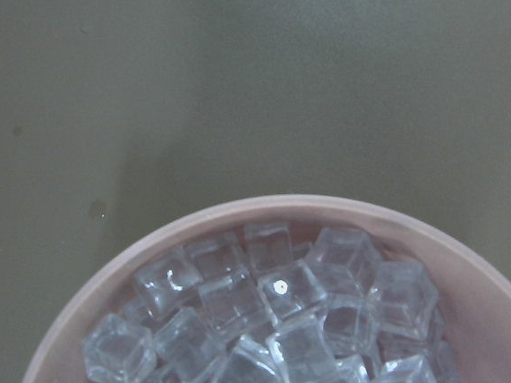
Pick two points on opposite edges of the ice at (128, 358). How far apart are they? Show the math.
Real size ≈ 3.1 cm
Edge pixels: (85, 339), (152, 369)
Size in the image = √((152 - 85)² + (369 - 339)²) = 73 px
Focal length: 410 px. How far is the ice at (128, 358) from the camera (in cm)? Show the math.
Depth = focal length × real size / size in the image = 410 × 3.1 / 73 = 17.4 cm
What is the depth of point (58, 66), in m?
0.24
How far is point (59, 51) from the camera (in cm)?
24.3
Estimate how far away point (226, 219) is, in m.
0.17
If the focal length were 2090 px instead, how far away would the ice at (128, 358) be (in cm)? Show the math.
Depth = focal length × real size / size in the image = 2090 × 3.1 / 73 = 88.8 cm
